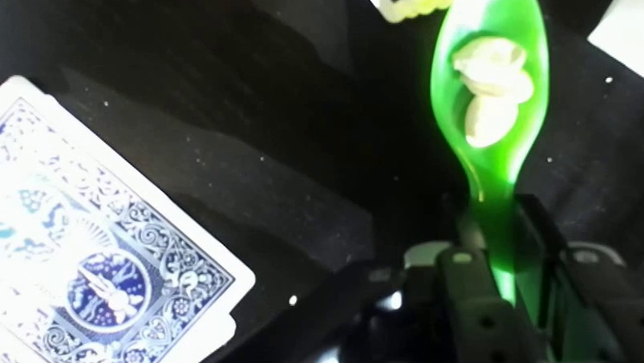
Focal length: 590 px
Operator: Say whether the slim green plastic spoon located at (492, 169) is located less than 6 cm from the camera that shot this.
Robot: no
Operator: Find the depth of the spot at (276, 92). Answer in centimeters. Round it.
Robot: 17 cm
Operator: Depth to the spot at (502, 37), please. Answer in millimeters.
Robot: 144 mm
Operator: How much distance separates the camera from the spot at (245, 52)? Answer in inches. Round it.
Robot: 7 in
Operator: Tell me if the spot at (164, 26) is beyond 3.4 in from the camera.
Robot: yes
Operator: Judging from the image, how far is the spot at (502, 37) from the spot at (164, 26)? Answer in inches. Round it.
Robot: 4 in
